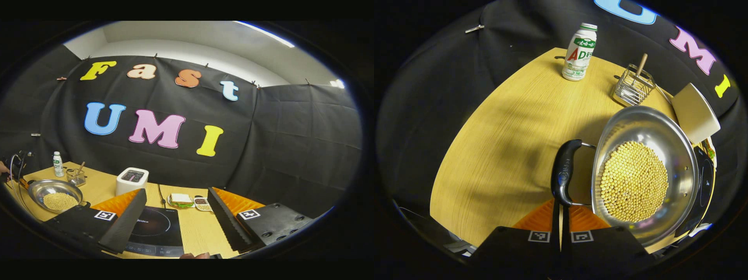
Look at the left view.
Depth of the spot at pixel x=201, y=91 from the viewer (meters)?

approximately 0.796 m

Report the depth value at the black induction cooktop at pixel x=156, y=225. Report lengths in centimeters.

approximately 28.8 cm

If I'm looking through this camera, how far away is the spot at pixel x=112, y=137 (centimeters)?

approximately 69.5 cm

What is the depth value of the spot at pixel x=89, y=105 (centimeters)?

approximately 62.9 cm

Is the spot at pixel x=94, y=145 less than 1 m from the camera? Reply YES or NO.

YES

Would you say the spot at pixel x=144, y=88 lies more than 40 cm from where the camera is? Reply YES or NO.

YES

